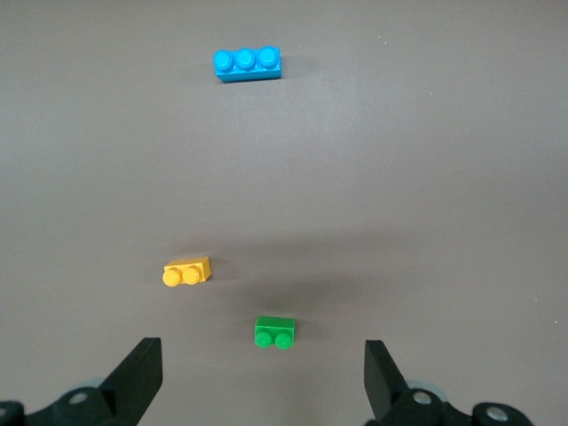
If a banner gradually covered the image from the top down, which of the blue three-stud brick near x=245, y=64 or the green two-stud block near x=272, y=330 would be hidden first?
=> The blue three-stud brick
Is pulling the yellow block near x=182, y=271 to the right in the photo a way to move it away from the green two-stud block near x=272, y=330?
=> No
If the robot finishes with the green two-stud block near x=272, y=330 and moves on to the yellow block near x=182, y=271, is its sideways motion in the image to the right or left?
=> Left
